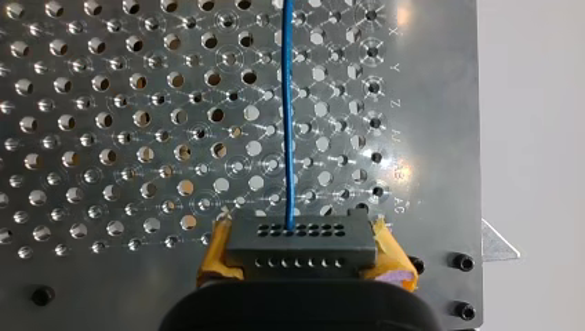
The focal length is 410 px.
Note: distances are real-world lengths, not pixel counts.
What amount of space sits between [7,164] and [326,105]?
178 millimetres

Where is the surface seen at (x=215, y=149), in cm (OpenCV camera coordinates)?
(-4.5, -1.6, 23.6)

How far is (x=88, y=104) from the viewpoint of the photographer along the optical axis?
0.228 m

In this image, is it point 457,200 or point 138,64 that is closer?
point 138,64

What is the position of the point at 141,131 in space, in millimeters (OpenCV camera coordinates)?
(-85, -25, 231)

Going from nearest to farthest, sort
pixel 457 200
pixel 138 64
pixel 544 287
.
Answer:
pixel 138 64 → pixel 457 200 → pixel 544 287

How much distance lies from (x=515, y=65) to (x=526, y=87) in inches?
0.59

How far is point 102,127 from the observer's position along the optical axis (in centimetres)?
22.9

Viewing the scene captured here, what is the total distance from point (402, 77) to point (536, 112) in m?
0.088

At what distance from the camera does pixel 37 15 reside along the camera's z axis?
222mm

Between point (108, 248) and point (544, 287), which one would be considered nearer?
point (108, 248)

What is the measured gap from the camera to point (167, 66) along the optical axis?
0.752ft

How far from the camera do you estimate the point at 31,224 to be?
0.757 feet

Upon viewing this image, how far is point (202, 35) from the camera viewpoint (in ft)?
0.751

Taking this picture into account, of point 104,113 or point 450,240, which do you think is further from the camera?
point 450,240

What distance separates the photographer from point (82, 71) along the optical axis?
0.226 metres

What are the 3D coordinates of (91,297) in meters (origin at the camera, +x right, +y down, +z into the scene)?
(-0.115, 0.068, 0.236)

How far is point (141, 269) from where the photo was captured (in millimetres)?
237

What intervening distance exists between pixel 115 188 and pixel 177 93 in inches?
2.50

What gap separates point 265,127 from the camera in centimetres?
23.6

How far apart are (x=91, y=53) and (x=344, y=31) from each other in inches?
5.46

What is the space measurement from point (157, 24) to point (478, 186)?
20.5 cm

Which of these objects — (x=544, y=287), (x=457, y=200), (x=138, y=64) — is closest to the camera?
(x=138, y=64)
